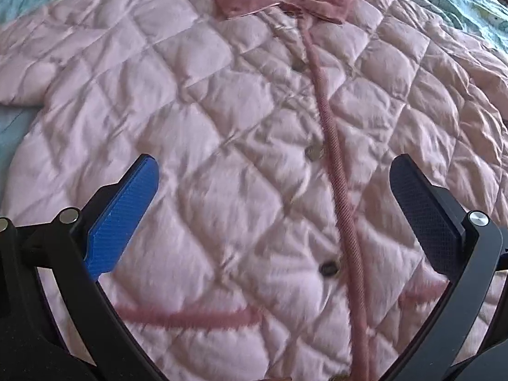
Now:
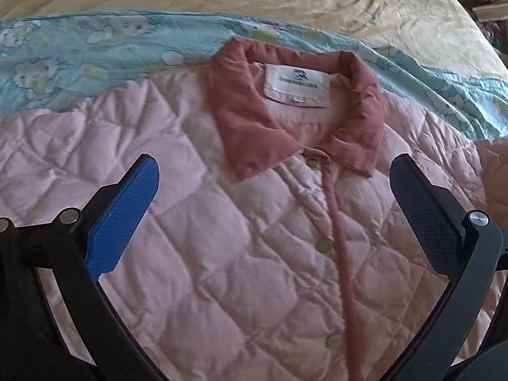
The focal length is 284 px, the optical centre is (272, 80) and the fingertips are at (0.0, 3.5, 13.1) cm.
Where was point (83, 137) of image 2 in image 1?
[99, 5]
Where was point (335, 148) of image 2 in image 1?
[308, 3]
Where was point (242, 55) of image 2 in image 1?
out of view
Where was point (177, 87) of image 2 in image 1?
out of view
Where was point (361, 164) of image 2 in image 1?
[332, 14]
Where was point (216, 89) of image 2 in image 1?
out of view
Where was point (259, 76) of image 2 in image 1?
out of view
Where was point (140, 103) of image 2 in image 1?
out of view
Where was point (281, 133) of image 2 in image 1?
out of view
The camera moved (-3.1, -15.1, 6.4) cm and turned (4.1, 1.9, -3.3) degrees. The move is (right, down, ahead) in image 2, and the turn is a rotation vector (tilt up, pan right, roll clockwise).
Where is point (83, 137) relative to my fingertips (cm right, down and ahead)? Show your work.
Match in image 1: (99, 5)
Lens distortion: too large to triangulate
Depth by eye ≈ 24.7 cm
Right of the camera ≈ -19.9 cm
Down from the camera ≈ 6.0 cm
From the fingertips = (right, down, depth) - fingertips = (-19.9, 6.0, 24.7) - (0.0, 3.5, 13.1) = (-19.9, 2.5, 11.6) cm
If I closed now, would that point be between the fingertips? no
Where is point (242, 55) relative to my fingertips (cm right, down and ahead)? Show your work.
Match in image 1: out of view, so can't triangulate
Depth by eye ≈ 35.3 cm
Right of the camera = (x - centre x) · depth / focal length = (242 - 272) · 35.3 / 284 = -3.7 cm
Down from the camera = (y - centre y) · depth / focal length = (55 - 80) · 35.3 / 284 = -3.1 cm
From the fingertips = (right, down, depth) - fingertips = (-3.7, -3.1, 35.3) - (0.0, 3.5, 13.1) = (-3.7, -6.6, 22.2) cm
If I closed now, would that point be between the fingertips? no
